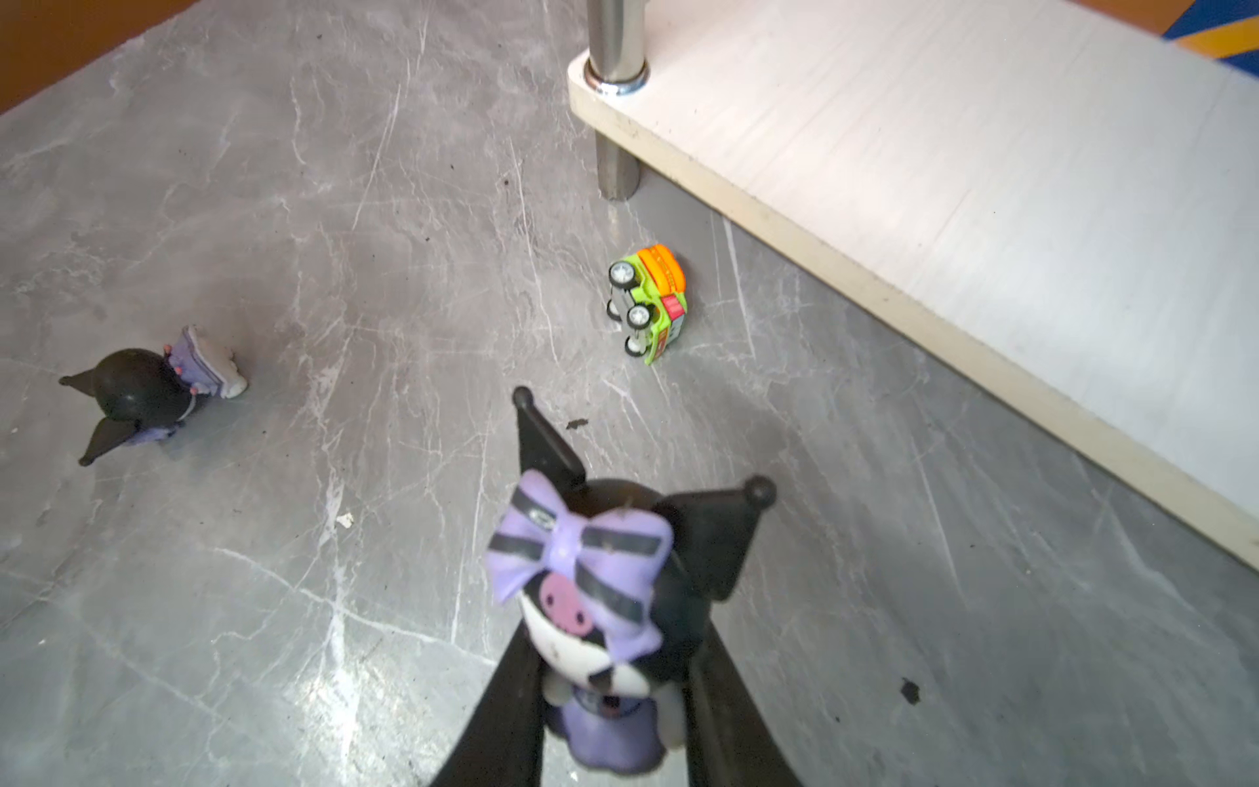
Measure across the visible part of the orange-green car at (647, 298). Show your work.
True size ~ 4.3 cm
Edges: (627, 257), (669, 343)
Size in the image = sqrt((669 - 627)**2 + (343 - 257)**2) = 96 px
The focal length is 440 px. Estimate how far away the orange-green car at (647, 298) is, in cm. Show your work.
Depth = focal length * true size / size in the image = 440 * 4.3 / 96 = 19.7 cm
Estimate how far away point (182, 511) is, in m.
0.203
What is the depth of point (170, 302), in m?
0.245
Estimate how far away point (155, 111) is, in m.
0.303
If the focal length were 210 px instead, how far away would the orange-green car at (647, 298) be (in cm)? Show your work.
Depth = focal length * true size / size in the image = 210 * 4.3 / 96 = 9.4 cm
